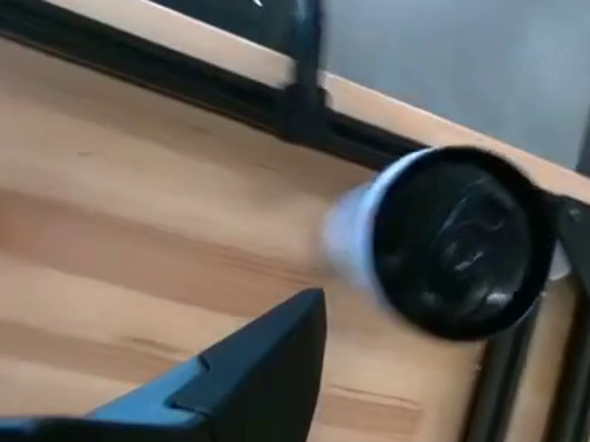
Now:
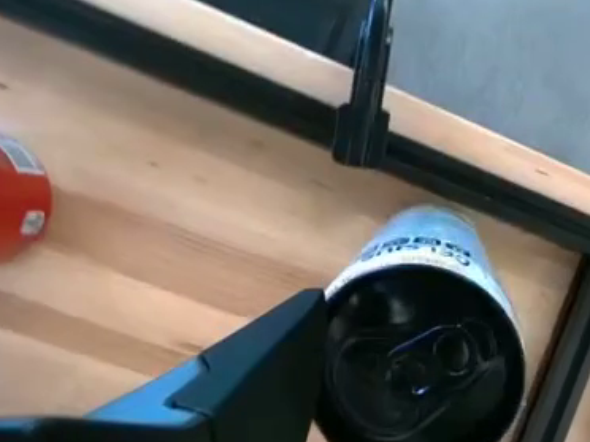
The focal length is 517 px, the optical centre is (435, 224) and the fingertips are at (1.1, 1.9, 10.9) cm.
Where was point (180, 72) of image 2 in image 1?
[112, 57]
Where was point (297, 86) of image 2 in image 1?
[234, 70]
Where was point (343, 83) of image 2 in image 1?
[280, 67]
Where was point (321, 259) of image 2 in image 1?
[274, 242]
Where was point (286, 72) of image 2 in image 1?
[222, 56]
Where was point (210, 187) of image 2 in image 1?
[150, 175]
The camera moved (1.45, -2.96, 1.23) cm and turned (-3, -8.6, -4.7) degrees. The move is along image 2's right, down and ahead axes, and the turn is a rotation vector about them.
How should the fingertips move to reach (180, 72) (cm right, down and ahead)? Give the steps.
Match in image 1: (112, 57)
Lens distortion: small
Corrected for the turn = (112, 57) rotated by (3, 8.6, 4.7) degrees = (221, 19)
Parallax in y = 19 - 72 = -53 px
Pixels from centre = 19 - 224 = -205 px
Depth = (focal length × move down - pixels from centre × move ahead) / parallax = (517 × (-2.96) - (-205) × 1.23) / (-53) = (-1530.32 - (-252.15)) / (-53) = -1278.17 / (-53) = 24.1 cm
Right of the camera ≈ -12.1 cm
Down from the camera ≈ -7.2 cm
From the fingertips = (right, down, depth) - fingertips = (-12.1, -7.2, 24.1) - (1.1, 1.9, 10.9) = (-13.2, -9.1, 13.2) cm
Would the fingertips close on that exact spot? no
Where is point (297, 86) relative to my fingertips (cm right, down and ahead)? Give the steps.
Match in image 1: (234, 70)
Lens distortion: small
Corrected for the turn = (234, 70) rotated by (3, 8.6, 4.7) degrees = (330, 35)
Parallax in y = 35 - 86 = -51 px
Pixels from centre = 35 - 224 = -189 px
Depth = (focal length × move down - pixels from centre × move ahead) / parallax = (517 × (-2.96) - (-189) × 1.23) / (-51) = (-1530.32 - (-232.47)) / (-51) = -1297.85 / (-51) = 25.4 cm
Right of the camera = (x - centre x) × depth / focal length = (297 - 435) × 25.4 / 517 = -6.8 cm
Down from the camera = (y - centre y) × depth / focal length = (86 - 224) × 25.4 / 517 = -6.8 cm
From the fingertips = (right, down, depth) - fingertips = (-6.8, -6.8, 25.4) - (1.1, 1.9, 10.9) = (-7.9, -8.7, 14.5) cm
Would the fingertips close on that exact spot? no
